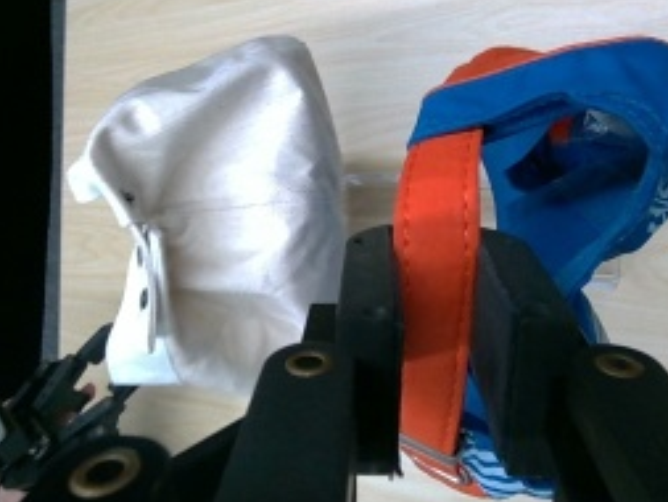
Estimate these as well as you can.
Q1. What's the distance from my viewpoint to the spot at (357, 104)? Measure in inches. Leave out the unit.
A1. 18.6

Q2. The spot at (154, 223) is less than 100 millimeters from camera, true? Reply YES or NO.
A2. NO

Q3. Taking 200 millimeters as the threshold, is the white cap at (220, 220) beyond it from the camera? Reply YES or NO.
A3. YES

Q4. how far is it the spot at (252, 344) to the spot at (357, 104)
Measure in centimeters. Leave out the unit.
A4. 24.3

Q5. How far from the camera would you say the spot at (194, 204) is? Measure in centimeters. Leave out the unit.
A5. 27.4

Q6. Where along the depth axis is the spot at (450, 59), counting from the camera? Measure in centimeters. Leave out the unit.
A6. 43.4

